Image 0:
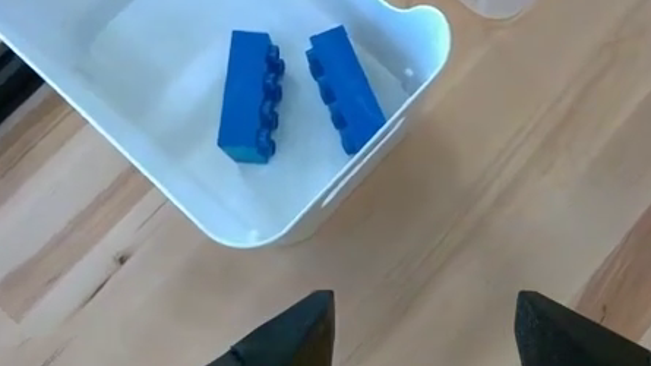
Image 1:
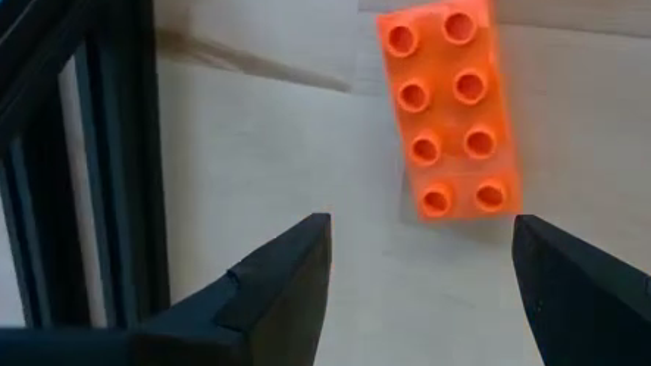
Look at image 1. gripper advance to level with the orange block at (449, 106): 1.4 inches
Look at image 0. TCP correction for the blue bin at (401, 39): 0.2 inches to the left, 2.6 inches up
